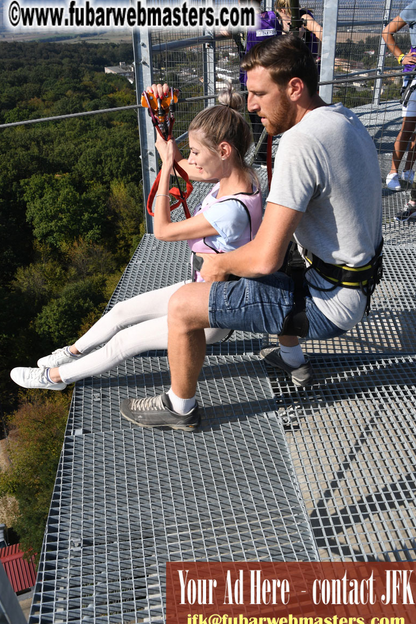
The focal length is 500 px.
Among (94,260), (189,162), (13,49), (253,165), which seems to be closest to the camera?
(189,162)

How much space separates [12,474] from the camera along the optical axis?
72.2ft

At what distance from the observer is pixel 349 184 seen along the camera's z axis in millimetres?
1671

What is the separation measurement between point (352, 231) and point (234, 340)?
3.81 ft

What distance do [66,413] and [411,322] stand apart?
19994mm

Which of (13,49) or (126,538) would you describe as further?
(13,49)

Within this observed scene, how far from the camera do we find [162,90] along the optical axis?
2492 mm

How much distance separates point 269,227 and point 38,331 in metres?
24.4

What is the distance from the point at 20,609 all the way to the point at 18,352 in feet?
83.6

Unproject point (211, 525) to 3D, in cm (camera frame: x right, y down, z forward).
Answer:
(1, 77, 182)

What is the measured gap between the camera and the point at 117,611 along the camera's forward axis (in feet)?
5.16

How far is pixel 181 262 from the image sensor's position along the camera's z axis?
3.70 metres

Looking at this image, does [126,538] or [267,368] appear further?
[267,368]

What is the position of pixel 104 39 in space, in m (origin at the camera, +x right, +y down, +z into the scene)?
(-13.00, -34.21, 63.61)

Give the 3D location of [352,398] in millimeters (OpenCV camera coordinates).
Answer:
(682, 407, 2370)

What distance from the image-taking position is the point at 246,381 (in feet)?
8.22

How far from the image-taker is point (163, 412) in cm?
216

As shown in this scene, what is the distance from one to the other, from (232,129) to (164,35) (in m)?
2.39

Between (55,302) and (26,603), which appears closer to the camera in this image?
(26,603)

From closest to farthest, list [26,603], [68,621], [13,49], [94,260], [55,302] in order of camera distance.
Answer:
1. [68,621]
2. [26,603]
3. [55,302]
4. [94,260]
5. [13,49]

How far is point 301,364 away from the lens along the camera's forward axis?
2.40m

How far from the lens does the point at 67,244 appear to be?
1222 inches

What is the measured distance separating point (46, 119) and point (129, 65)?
0.81m
